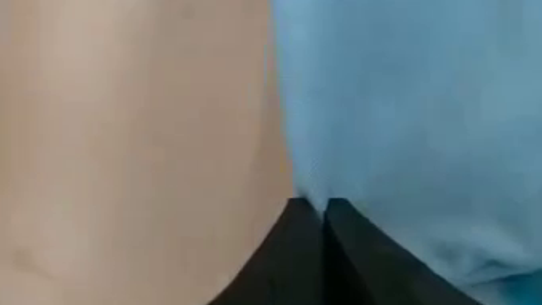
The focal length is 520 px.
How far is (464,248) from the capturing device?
0.410 feet

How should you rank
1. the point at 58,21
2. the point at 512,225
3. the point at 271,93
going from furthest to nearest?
the point at 58,21 > the point at 271,93 > the point at 512,225

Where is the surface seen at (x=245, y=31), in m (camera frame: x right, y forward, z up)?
(-0.008, 0.164, 0.038)

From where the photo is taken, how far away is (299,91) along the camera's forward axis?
0.465 feet

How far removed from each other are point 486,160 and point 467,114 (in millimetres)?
12

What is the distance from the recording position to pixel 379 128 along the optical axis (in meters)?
0.133

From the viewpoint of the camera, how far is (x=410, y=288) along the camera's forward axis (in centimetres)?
7.1

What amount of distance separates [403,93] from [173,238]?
0.086 m

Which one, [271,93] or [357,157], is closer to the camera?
[357,157]

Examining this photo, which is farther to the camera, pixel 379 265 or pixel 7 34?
pixel 7 34

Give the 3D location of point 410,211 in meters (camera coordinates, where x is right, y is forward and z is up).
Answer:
(0.034, 0.128, -0.015)

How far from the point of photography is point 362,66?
13.6 centimetres

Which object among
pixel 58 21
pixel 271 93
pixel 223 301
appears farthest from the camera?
pixel 58 21

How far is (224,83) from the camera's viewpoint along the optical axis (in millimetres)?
165

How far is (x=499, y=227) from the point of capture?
125mm

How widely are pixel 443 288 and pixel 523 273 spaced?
0.068 m

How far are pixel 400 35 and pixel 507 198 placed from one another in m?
0.048

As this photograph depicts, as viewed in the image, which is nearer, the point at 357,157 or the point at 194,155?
the point at 357,157

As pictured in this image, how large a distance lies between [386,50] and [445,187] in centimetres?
3.8

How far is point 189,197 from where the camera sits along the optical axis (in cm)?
16.6

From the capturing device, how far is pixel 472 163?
125 mm

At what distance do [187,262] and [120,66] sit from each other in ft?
0.237

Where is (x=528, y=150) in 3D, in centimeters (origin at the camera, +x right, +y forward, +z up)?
(6.1, 12.2, 0.0)
